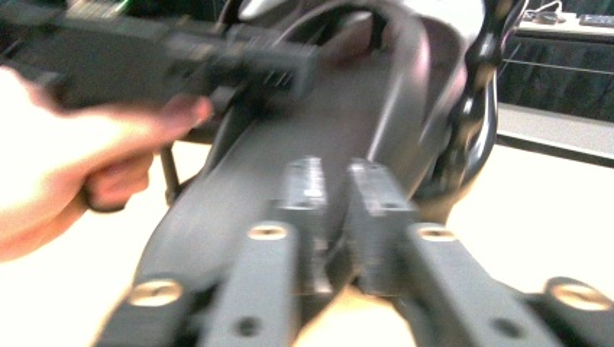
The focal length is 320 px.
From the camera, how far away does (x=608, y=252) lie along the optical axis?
0.928 ft

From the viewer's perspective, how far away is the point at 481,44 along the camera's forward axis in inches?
5.63

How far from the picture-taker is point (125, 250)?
272 millimetres

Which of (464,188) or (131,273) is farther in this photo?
(131,273)

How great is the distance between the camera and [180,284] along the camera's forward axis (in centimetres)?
6.0

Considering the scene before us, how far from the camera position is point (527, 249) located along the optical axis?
0.28 m

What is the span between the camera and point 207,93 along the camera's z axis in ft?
0.43

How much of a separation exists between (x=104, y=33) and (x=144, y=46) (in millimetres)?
13

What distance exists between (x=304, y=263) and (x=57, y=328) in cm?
23.1

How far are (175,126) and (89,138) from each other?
0.04m

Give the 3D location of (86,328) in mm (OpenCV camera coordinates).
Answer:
(-149, 106, 211)

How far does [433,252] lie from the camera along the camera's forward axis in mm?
61

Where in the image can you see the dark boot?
(317,130)

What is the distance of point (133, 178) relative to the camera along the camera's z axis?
0.17m

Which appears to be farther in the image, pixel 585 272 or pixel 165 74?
pixel 585 272

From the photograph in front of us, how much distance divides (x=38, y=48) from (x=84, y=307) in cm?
19.3

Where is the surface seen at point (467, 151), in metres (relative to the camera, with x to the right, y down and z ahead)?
(0.087, -0.012, 0.170)

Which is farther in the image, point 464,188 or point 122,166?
point 464,188
